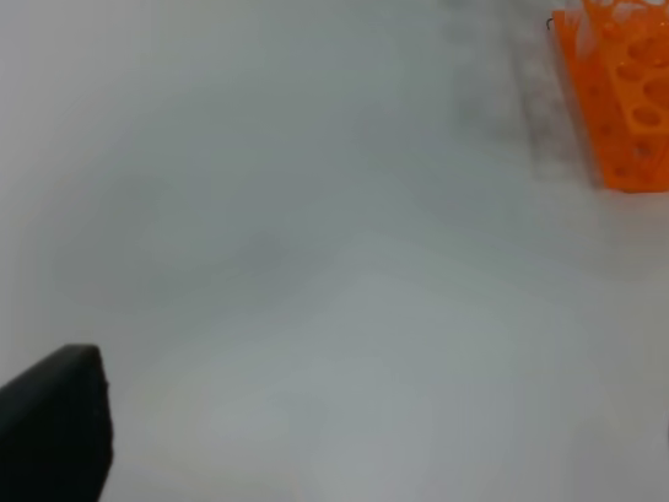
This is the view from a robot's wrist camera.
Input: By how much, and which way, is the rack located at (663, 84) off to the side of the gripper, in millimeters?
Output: That's 160 millimeters right.
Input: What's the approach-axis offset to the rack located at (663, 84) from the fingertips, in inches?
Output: Looks like 12.3 inches.
